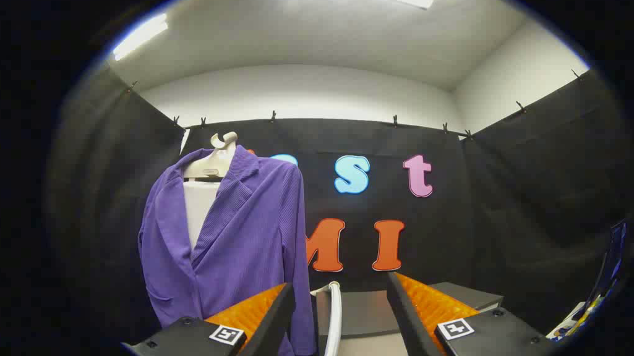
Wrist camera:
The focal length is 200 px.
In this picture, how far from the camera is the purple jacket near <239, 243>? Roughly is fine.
36 cm, roughly.
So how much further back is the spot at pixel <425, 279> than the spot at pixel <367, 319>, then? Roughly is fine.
It's 49 cm farther away.
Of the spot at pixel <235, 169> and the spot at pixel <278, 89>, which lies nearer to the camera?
The spot at pixel <235, 169> is closer to the camera.
